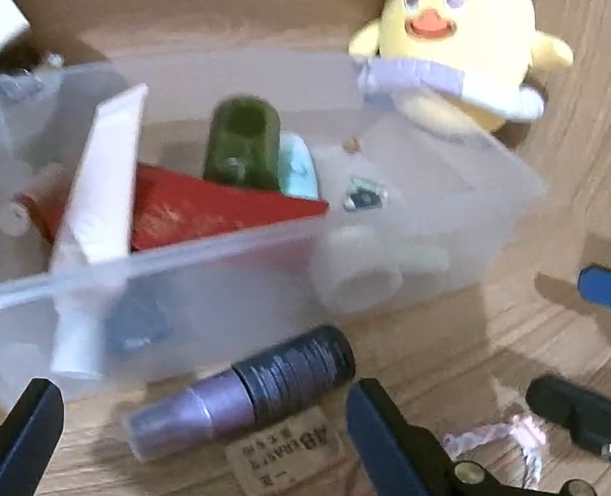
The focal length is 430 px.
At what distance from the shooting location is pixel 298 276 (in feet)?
0.488

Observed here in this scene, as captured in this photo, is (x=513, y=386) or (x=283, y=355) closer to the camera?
(x=283, y=355)

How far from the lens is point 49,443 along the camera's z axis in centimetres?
8.3

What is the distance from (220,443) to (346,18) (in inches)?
15.59

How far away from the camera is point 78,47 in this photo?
281 mm

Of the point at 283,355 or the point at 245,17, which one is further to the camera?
the point at 245,17

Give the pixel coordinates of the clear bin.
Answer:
[136, 267]

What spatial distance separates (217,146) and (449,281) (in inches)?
5.59

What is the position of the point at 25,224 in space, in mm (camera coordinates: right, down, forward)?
(-119, -12, 157)

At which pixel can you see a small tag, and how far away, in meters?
(287, 453), 0.142 meters

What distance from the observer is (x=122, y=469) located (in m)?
0.131

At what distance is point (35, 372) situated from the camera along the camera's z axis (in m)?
0.116

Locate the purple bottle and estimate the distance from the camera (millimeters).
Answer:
(241, 397), 142 millimeters

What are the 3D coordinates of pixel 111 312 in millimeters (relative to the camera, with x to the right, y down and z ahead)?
(-55, 19, 114)

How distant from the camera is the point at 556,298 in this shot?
256 mm

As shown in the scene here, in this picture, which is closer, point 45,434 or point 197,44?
point 45,434

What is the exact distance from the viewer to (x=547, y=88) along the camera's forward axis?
0.361 meters

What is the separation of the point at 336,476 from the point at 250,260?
9.1 cm

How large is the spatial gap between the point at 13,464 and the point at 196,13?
353 millimetres

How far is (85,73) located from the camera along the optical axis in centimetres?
19.8
